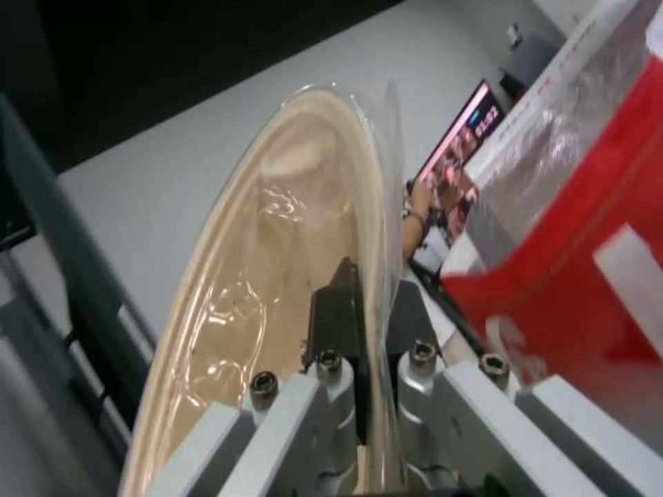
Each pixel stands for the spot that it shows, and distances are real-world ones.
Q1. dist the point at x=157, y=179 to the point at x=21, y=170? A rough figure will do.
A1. 243 cm

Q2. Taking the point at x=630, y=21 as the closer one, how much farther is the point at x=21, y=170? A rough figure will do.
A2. 14 cm

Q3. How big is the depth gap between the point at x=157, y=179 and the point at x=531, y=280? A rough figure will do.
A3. 246 cm

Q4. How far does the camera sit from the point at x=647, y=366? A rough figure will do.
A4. 25 cm

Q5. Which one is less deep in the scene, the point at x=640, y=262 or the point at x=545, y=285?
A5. the point at x=640, y=262

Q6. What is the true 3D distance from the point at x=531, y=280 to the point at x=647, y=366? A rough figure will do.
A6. 9 cm

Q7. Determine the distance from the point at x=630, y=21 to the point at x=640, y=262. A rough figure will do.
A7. 29 cm

